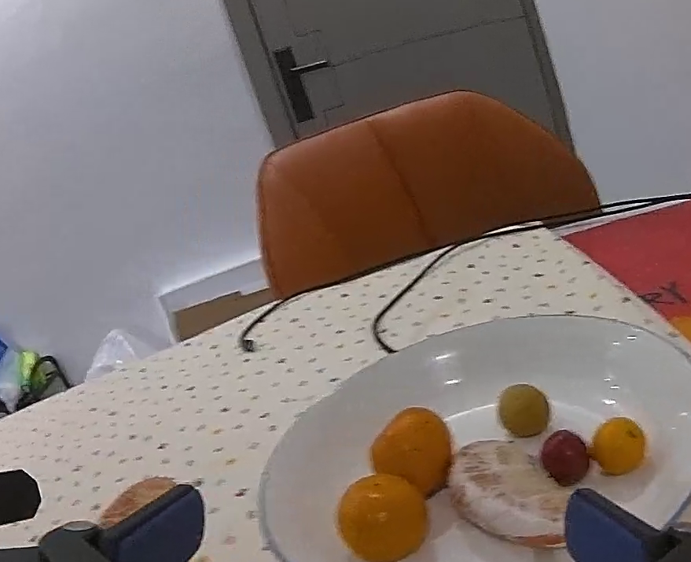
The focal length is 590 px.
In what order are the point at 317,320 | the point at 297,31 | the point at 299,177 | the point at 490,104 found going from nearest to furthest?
the point at 317,320, the point at 299,177, the point at 490,104, the point at 297,31

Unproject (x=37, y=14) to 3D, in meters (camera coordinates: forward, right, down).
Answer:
(1.586, -1.003, -0.892)

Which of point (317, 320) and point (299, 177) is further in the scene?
point (299, 177)

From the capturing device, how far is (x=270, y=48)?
1.660 metres

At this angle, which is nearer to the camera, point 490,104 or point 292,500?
point 292,500

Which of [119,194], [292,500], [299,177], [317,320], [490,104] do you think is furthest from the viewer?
[119,194]

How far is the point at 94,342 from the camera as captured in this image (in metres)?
1.906

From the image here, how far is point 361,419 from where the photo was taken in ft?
1.036

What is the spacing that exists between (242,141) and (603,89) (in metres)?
1.050

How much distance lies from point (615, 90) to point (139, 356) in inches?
61.00

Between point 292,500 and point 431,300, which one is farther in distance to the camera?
point 431,300

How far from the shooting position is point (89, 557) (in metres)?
0.075

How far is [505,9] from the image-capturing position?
1.630 meters

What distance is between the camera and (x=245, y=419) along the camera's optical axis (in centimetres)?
41.4

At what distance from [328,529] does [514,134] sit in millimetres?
672

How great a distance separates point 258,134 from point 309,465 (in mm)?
1578

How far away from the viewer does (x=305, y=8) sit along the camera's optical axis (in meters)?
1.626

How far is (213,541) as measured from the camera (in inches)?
11.54

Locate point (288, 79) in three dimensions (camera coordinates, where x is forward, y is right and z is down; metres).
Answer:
(1.689, -0.175, -0.604)

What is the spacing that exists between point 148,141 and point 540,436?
5.589 feet

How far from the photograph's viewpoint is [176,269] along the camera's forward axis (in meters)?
1.852

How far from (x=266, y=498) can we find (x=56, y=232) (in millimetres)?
1823

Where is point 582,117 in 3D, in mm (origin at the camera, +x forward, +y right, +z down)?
(1606, 691, -502)
